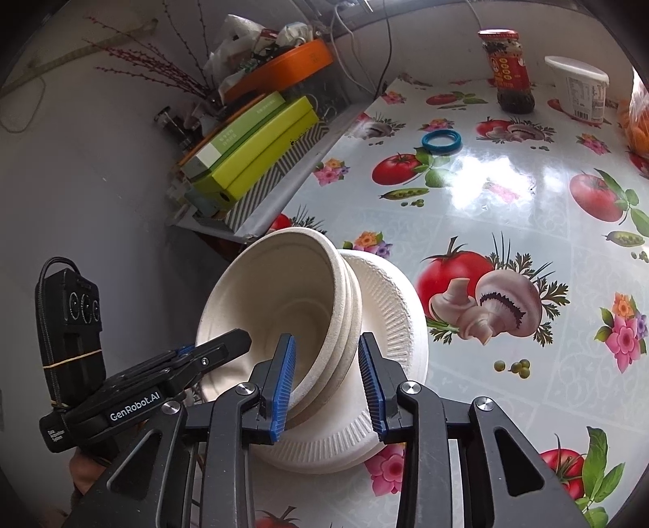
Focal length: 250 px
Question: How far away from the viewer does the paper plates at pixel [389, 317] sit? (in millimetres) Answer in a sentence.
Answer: Looking through the camera, the paper plates at pixel [389, 317] is about 155 mm away.

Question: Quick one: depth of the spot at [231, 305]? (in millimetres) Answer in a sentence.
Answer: The camera sees the spot at [231, 305] at a depth of 194 mm.

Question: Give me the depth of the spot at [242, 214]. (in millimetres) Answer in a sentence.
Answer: The distance from the camera to the spot at [242, 214] is 426 mm.

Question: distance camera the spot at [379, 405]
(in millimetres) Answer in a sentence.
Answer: The camera is separated from the spot at [379, 405] by 72 mm.

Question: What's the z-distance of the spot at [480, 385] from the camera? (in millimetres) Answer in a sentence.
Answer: Measured from the camera, the spot at [480, 385] is 123 mm away.

